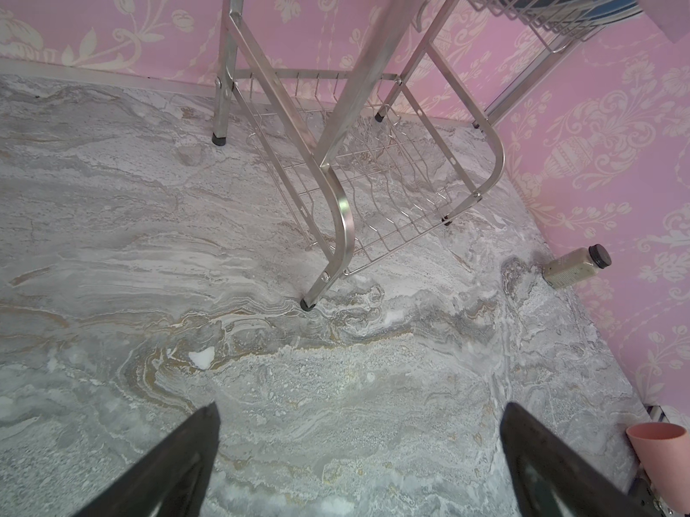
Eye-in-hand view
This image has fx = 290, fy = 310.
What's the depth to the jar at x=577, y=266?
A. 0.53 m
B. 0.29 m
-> A
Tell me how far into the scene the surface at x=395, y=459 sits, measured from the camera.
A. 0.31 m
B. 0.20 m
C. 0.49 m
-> A
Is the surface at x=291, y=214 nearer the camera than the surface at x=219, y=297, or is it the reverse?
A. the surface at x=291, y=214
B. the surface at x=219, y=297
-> B
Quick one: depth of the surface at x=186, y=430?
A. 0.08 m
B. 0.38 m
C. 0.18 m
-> A
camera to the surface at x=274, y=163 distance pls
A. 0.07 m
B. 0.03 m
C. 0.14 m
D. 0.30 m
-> D
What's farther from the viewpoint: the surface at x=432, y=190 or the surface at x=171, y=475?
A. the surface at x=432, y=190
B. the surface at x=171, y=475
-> A
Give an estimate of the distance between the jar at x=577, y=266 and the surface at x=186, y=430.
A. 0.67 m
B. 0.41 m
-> A
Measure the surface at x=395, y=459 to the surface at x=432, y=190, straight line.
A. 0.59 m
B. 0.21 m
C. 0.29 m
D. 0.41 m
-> D
